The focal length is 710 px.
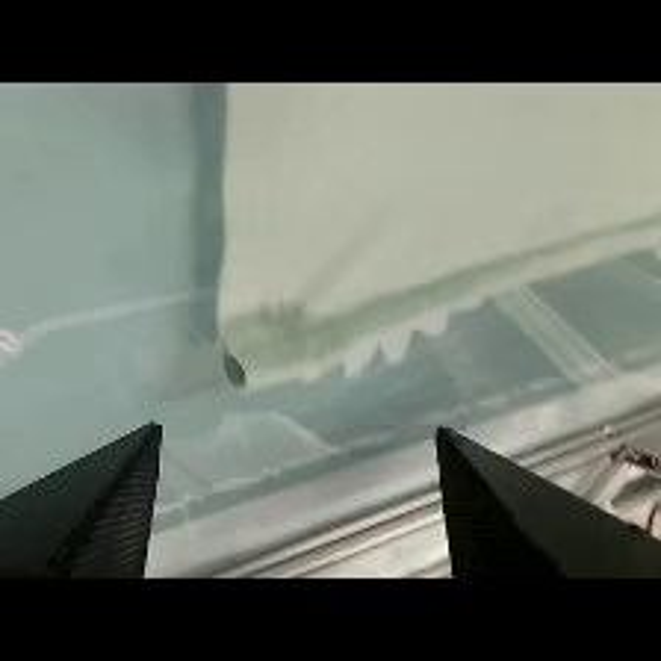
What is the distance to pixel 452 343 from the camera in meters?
0.312

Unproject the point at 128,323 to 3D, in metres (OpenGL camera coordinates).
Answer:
(-0.055, 0.006, -0.216)

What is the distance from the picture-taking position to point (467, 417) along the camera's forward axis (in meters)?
0.369

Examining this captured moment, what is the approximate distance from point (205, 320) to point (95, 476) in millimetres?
139

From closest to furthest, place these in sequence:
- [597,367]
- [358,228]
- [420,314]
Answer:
[358,228] < [420,314] < [597,367]

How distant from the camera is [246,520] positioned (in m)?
0.334

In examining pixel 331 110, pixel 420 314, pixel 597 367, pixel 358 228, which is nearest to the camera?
pixel 331 110

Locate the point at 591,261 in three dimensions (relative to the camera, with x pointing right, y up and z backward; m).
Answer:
(0.126, 0.036, -0.316)

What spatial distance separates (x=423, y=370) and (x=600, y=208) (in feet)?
0.327

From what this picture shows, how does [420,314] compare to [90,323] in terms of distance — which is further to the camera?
[420,314]

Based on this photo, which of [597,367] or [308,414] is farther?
[597,367]

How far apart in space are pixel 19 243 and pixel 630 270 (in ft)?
0.904

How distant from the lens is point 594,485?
519 mm

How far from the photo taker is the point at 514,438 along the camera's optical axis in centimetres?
41.3

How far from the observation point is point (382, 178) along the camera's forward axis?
0.738ft

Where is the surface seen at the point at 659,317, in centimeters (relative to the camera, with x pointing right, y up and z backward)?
(19.3, 1.4, -38.9)

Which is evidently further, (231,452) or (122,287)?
(231,452)

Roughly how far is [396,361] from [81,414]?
13.1cm

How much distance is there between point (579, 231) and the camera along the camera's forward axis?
0.969ft

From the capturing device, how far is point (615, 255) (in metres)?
0.321

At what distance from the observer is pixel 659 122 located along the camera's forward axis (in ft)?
0.879

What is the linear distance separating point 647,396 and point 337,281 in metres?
0.303

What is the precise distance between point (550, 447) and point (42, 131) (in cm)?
36.9
